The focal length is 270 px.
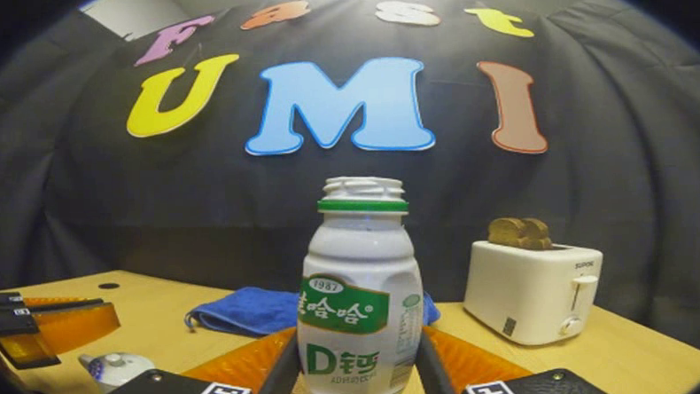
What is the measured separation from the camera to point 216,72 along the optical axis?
0.556m

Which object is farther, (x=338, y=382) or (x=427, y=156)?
(x=427, y=156)

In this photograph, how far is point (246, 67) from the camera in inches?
21.26

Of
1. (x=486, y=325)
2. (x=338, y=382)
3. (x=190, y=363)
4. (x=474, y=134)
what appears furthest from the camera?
(x=474, y=134)

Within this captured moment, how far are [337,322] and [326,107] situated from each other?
0.486 meters

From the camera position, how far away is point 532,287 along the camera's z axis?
0.244 metres

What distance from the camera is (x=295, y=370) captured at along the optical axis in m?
0.104

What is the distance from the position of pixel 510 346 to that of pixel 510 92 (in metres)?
0.557

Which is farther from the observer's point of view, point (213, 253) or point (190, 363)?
point (213, 253)

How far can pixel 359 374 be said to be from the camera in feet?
0.304

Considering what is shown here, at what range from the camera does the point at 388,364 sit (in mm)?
96

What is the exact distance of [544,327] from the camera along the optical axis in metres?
0.228

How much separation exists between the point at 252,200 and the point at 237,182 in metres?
0.060

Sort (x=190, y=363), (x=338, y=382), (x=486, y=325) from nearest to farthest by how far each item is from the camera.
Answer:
1. (x=338, y=382)
2. (x=190, y=363)
3. (x=486, y=325)

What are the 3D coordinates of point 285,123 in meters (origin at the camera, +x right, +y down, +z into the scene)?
(-0.125, -0.172, 0.512)

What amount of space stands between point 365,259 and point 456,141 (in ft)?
1.473

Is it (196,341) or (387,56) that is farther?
(387,56)

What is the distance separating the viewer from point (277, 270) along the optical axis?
1.619 feet

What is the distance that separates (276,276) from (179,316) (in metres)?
0.218

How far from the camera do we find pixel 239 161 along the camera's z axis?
0.519 metres

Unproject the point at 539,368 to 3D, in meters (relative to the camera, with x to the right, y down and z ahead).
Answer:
(0.225, 0.202, 0.174)

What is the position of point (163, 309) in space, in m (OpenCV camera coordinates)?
(-0.327, 0.204, 0.338)

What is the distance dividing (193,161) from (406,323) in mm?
604
